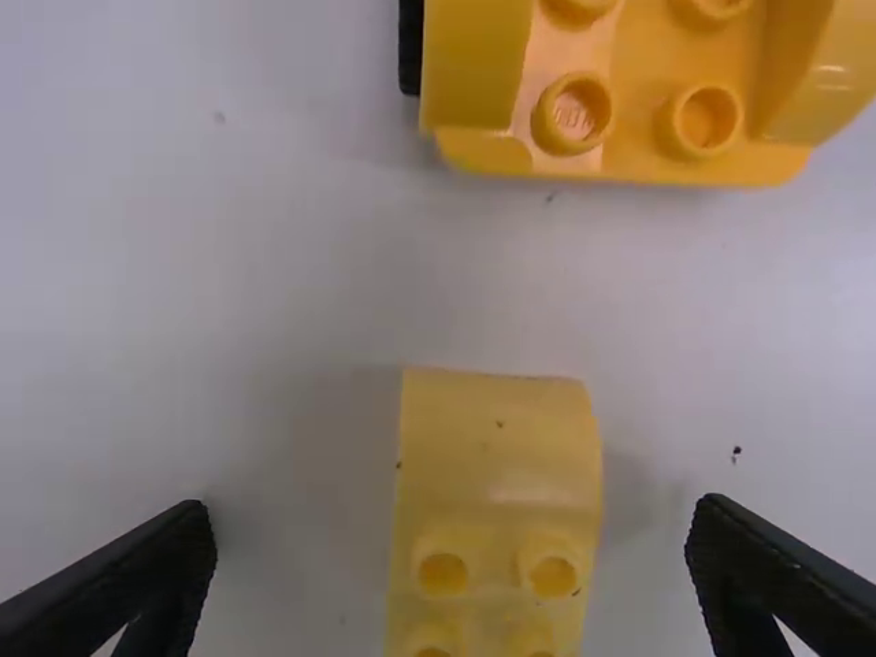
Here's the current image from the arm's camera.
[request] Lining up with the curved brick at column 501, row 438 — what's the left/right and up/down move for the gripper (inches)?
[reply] 0 inches to the right and 1 inch up
